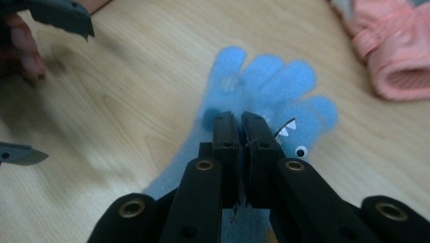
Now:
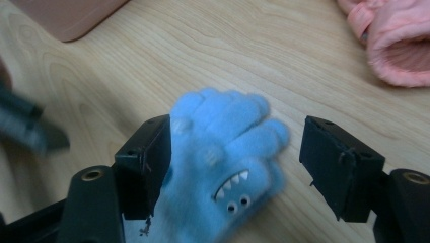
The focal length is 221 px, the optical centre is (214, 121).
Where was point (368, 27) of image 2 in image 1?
[372, 51]
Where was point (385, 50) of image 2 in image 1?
[389, 74]
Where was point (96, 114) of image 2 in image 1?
[124, 107]
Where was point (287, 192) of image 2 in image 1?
hidden
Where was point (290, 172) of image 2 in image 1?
[313, 162]
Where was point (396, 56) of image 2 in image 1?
[392, 78]
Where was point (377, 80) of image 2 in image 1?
[373, 92]
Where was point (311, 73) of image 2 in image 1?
[323, 81]
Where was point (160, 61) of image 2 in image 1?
[185, 56]
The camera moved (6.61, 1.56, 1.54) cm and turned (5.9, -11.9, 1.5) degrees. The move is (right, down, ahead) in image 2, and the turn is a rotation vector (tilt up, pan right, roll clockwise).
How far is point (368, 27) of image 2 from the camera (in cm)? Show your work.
Same point in image 1: (372, 51)
Lens distortion: small
Without the rotation = (372, 51) rotated by (-5.9, 11.9, -1.5) degrees = (446, 59)
Disparity in x = 446 − 368 = 78 px
Pixels from centre = 446 − 214 = 232 px
Depth = (focal length × move right − pixels from centre × move ahead) ÷ disparity = (221 × 6.61 − 232 × 1.54) ÷ 78 = (1460.81 − 357.28) ÷ 78 = 1103.53 ÷ 78 = 14.1 cm
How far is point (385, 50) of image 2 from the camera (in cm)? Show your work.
Same point in image 1: (389, 74)
Lens distortion: small
Without the rotation = (389, 74) rotated by (-5.9, 11.9, -1.5) degrees = (473, 84)
Disparity in x = 473 − 385 = 88 px
Pixels from centre = 473 − 214 = 259 px
Depth = (focal length × move right − pixels from centre × move ahead) ÷ disparity = (221 × 6.61 − 259 × 1.54) ÷ 88 = (1460.81 − 398.86) ÷ 88 = 1061.95 ÷ 88 = 12.1 cm
